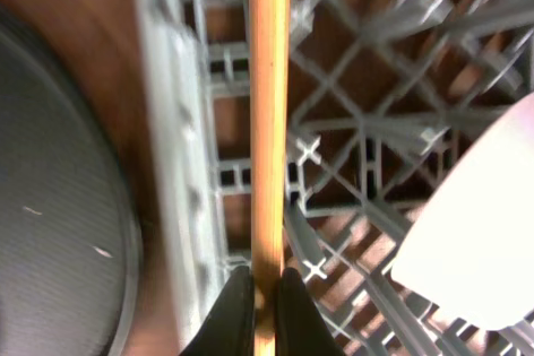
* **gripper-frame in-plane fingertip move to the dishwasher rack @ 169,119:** left by 3.5 cm and up by 2.3 cm
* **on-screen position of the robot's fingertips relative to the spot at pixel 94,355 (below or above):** above
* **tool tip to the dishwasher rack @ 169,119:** 7.6 cm
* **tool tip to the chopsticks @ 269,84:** 5.2 cm
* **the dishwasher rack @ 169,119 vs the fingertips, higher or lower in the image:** higher
